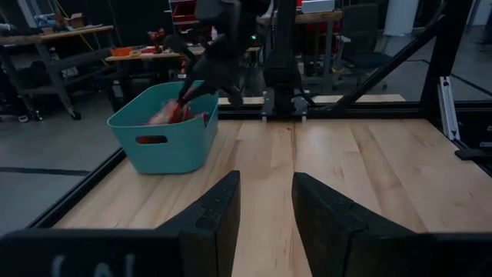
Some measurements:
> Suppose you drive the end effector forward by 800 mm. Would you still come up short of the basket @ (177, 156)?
no
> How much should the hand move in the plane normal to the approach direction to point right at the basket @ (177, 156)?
15 cm to the left; 14 cm down
